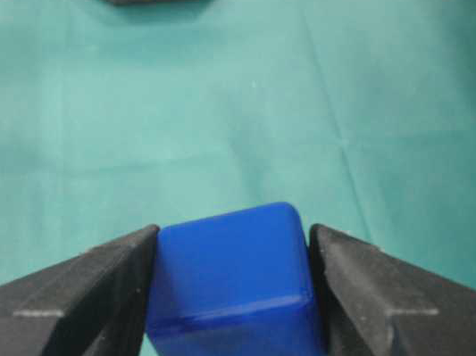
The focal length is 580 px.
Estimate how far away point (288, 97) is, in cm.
49.2
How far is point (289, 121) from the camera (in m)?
0.482
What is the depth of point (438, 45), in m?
0.518
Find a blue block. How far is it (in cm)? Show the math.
Location: (233, 319)
Opposite edges: (146, 327), (313, 296)
Size in the image = sqrt((313 - 146)**2 + (327 - 296)**2) = 170 px
Actual size ~ 3.6 cm
Depth = focal length * actual size / size in the image = 580 * 3.6 / 170 = 12.3 cm
